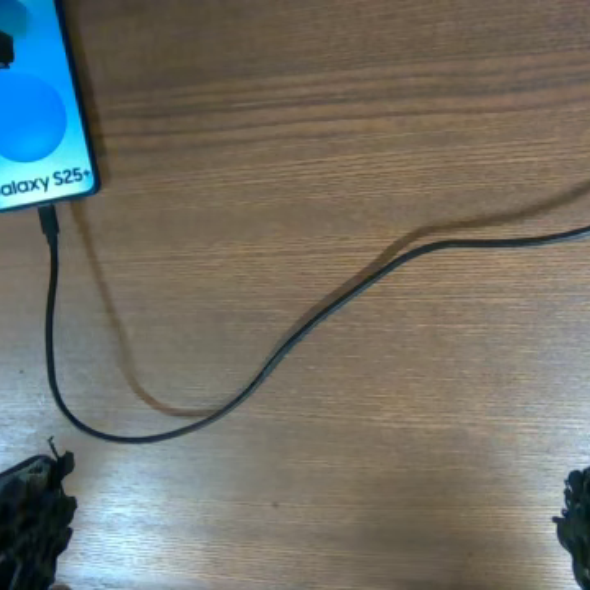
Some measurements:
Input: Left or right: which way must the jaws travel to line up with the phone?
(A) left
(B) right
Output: (A) left
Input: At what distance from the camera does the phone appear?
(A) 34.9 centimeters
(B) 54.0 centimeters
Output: (A) 34.9 centimeters
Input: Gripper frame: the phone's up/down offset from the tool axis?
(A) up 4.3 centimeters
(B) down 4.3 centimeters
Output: (A) up 4.3 centimeters
